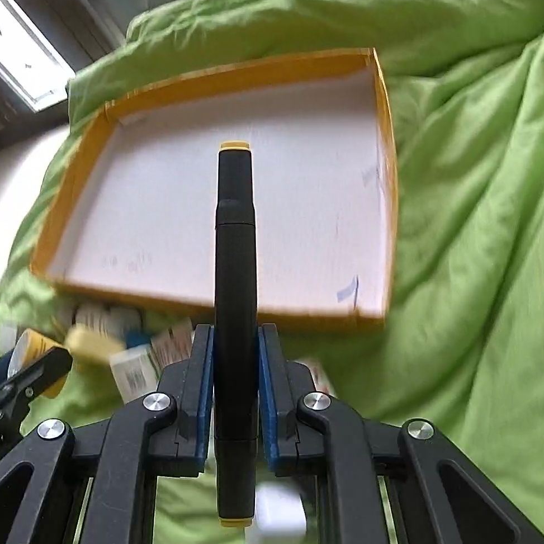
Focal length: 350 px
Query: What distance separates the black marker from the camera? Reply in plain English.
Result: 110 millimetres.
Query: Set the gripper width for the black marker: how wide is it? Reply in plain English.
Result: The black marker: about 13 millimetres.
